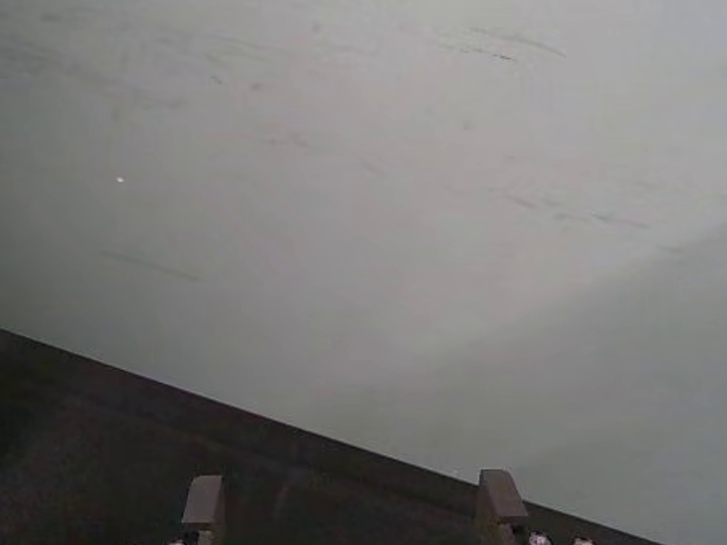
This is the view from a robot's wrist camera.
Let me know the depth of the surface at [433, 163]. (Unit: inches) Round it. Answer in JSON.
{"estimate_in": 25}
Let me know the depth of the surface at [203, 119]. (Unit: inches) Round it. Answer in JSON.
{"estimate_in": 26}
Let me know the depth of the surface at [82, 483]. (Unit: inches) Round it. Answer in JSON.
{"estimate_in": 12}
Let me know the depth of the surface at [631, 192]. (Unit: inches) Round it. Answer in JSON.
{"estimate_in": 25}
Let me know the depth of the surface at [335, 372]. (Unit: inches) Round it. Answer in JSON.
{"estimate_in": 29}
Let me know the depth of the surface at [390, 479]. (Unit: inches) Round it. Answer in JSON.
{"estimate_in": 15}
